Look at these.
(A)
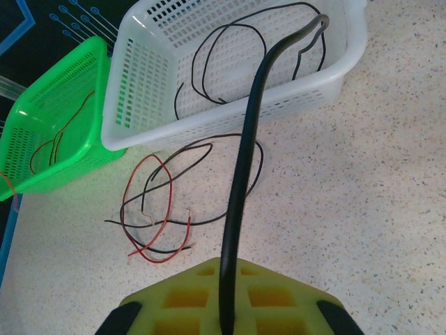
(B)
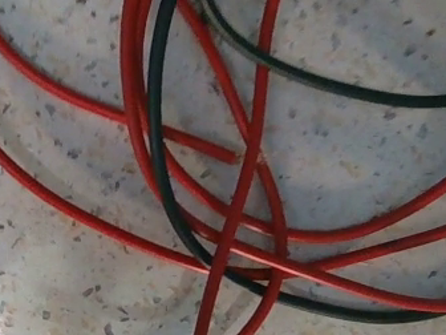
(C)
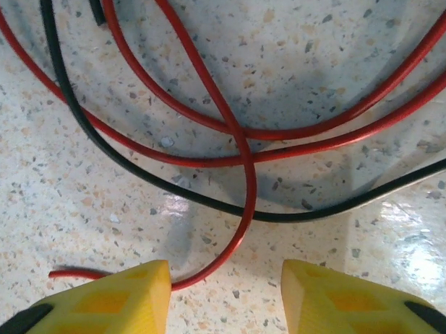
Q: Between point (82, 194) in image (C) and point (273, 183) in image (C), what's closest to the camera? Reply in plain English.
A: Comparing point (82, 194) in image (C) with point (273, 183) in image (C), the nearer to the camera is point (273, 183) in image (C).
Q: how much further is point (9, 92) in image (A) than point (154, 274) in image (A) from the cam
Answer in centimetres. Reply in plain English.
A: Point (9, 92) in image (A) sits deeper in the scene than point (154, 274) in image (A), by 39.6 cm.
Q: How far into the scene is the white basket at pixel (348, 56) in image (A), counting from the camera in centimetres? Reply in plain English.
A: The image puts the white basket at pixel (348, 56) in image (A) at a depth of 22.1 cm.
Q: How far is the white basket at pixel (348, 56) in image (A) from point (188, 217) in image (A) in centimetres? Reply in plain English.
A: Between the white basket at pixel (348, 56) in image (A) and point (188, 217) in image (A), the distance is 27.4 cm.
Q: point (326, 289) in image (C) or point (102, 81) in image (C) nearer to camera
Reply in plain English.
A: Between point (326, 289) in image (C) and point (102, 81) in image (C), the one closer to the camera is point (326, 289) in image (C).
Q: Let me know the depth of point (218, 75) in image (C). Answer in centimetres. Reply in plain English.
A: The camera sees point (218, 75) in image (C) at a depth of 8.8 cm.
